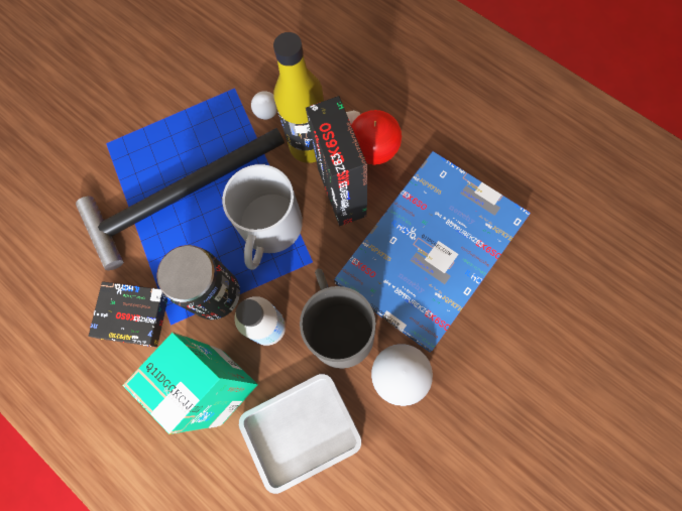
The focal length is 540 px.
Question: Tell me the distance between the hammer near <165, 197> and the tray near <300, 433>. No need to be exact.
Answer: 37 centimeters

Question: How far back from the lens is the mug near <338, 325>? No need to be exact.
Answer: 72 centimeters

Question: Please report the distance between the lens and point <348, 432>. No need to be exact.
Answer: 69 centimeters

